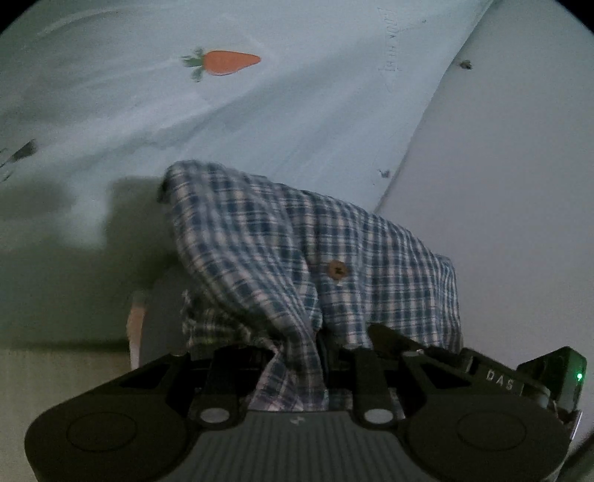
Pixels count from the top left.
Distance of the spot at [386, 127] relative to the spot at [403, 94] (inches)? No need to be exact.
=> 3
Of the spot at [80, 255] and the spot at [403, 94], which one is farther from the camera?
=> spot at [403, 94]
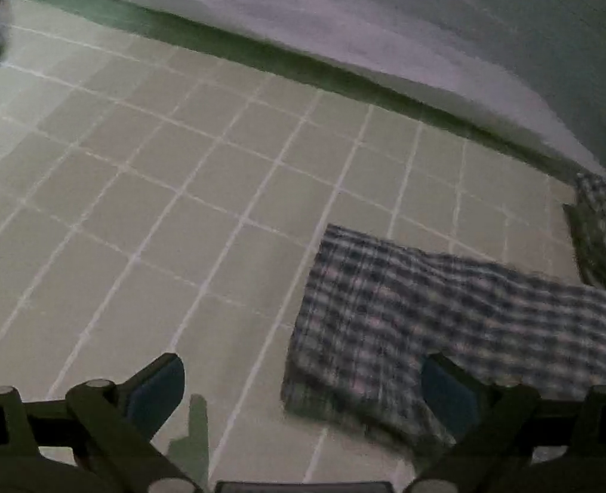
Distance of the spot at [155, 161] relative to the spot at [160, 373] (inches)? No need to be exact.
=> 6
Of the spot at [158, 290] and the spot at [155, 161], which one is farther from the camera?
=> spot at [155, 161]
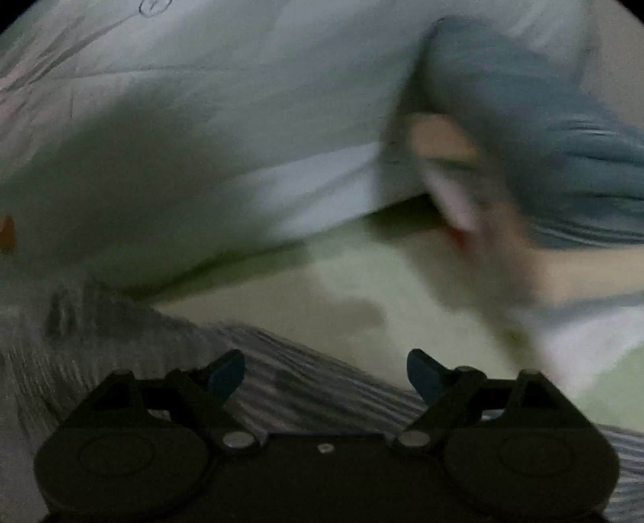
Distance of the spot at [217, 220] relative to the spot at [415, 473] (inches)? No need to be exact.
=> 12
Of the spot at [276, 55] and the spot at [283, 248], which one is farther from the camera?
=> spot at [283, 248]
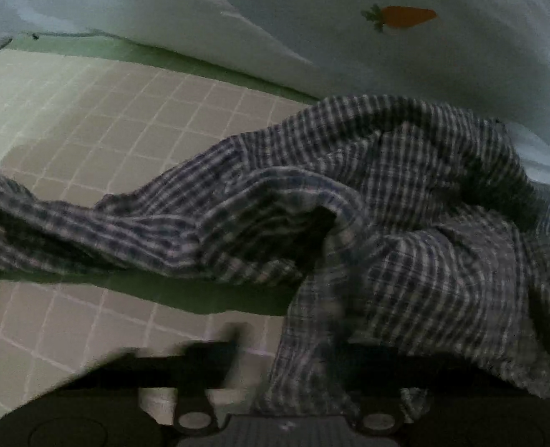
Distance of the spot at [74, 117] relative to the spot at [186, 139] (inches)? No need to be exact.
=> 5
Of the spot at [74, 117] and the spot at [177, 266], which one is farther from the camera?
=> spot at [74, 117]
